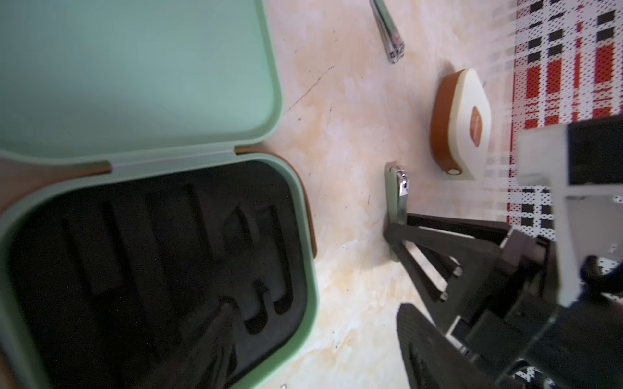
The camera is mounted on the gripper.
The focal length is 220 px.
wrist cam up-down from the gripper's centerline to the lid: Up by 0.088 m
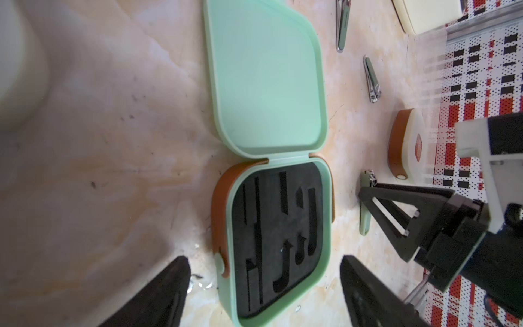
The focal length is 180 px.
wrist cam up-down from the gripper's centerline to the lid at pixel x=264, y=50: Up by 0.095 m
